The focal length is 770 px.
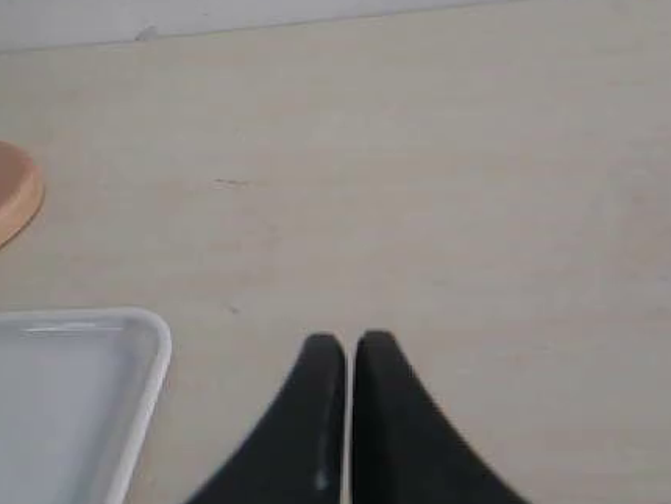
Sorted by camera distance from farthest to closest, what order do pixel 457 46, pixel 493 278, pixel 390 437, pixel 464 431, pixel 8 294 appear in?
pixel 457 46
pixel 8 294
pixel 493 278
pixel 464 431
pixel 390 437

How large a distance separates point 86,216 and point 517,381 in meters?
0.286

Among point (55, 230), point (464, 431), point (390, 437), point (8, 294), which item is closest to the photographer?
point (390, 437)

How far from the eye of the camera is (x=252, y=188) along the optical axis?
48.4 centimetres

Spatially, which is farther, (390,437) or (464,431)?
(464,431)

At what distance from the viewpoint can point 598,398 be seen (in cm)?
32.7

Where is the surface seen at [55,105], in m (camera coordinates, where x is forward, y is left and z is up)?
(0.612, 0.222, 0.117)

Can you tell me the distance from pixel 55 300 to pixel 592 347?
0.278 meters

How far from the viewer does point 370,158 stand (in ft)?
1.614

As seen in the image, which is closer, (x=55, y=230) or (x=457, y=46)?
(x=55, y=230)

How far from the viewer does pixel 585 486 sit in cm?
29.8

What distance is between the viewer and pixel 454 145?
49.0 centimetres

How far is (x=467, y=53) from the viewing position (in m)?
0.588

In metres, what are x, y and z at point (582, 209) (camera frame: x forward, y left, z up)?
(0.423, -0.137, 0.023)

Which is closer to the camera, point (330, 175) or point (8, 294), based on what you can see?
point (8, 294)

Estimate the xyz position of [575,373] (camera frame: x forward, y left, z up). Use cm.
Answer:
(33.9, -10.4, -5.2)

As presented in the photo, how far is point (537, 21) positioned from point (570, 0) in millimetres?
49

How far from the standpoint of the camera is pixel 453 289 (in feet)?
1.276

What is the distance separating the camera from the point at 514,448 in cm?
31.5

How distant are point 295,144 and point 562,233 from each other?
19.4 centimetres

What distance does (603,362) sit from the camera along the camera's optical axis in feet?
1.119

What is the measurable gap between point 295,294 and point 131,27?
38.7cm

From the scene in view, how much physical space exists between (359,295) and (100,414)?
0.133 m
